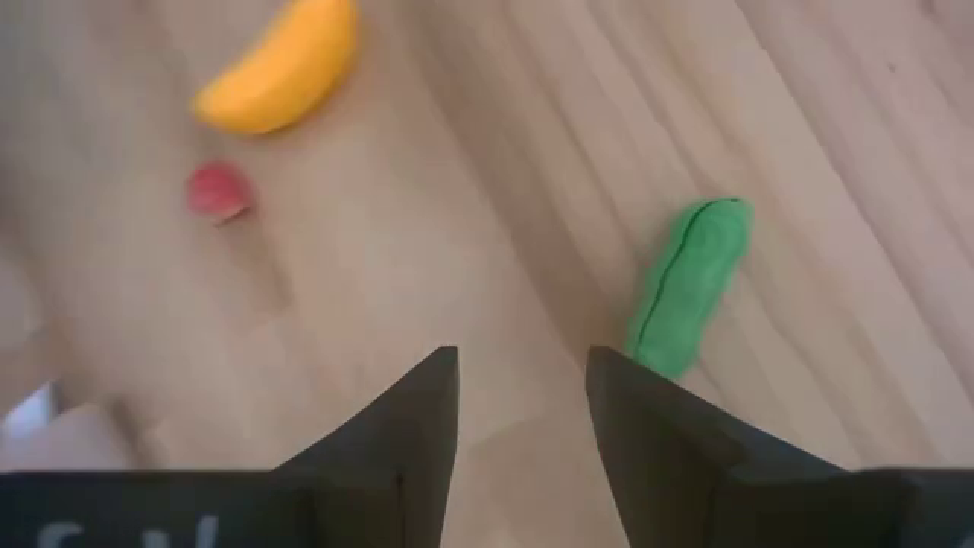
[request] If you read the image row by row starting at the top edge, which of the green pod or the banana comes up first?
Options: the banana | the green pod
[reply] the banana
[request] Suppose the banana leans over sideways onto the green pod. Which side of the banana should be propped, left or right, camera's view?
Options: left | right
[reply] right
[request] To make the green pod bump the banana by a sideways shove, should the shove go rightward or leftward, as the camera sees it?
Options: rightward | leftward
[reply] leftward
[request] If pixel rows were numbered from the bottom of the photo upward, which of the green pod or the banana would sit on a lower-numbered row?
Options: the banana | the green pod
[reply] the green pod
